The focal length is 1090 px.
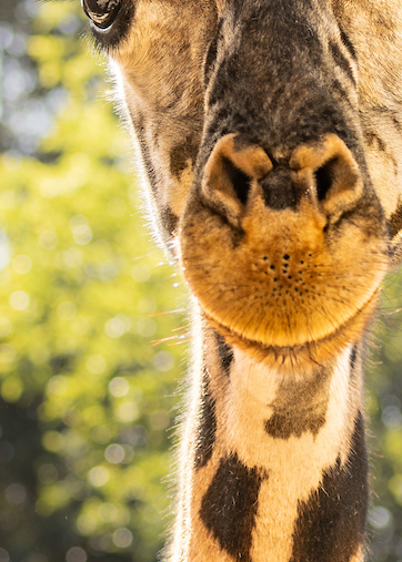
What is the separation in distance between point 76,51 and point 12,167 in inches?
136

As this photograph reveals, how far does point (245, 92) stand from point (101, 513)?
1505cm

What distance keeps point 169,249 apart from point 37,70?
78.3 ft

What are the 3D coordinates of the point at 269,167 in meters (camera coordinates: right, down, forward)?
(0.13, -0.22, 2.10)

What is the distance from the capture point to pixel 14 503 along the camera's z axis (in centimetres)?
2317

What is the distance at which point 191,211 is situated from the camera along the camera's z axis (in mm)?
2173

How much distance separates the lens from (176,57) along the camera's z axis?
108 inches

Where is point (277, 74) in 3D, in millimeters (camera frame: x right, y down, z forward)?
(157, -426, 2216)

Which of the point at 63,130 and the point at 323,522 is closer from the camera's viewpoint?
the point at 323,522

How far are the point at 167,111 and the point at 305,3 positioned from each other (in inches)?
21.9

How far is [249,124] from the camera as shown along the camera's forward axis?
2.15 meters

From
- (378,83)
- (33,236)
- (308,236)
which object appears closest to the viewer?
(308,236)

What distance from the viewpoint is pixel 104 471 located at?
15.5 metres

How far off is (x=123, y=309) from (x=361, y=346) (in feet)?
37.4

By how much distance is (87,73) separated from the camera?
16.2m

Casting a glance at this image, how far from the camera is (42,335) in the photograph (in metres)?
15.5

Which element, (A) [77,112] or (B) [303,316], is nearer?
(B) [303,316]

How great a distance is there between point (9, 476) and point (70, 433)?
300 cm

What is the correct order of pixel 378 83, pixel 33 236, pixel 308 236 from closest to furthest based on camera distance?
1. pixel 308 236
2. pixel 378 83
3. pixel 33 236

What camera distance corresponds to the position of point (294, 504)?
2697 millimetres

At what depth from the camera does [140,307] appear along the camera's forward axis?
47.1 ft

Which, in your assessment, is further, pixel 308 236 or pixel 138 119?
pixel 138 119

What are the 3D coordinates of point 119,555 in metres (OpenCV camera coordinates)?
(-1.61, 5.46, 22.23)
